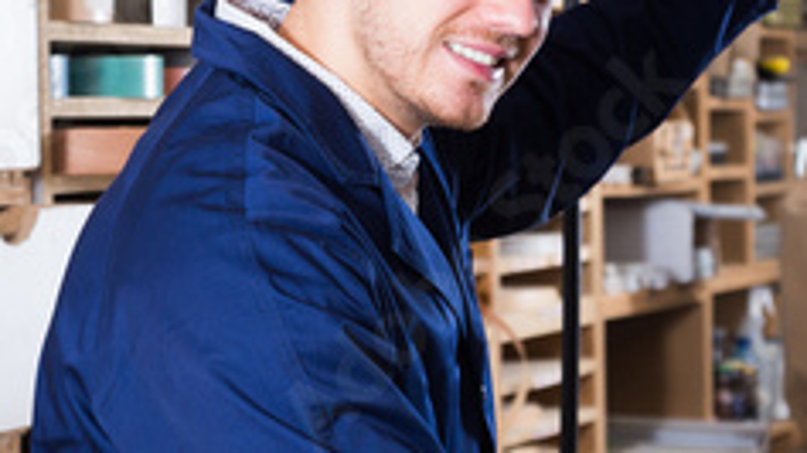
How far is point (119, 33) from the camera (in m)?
2.907
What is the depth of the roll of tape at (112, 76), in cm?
290.0
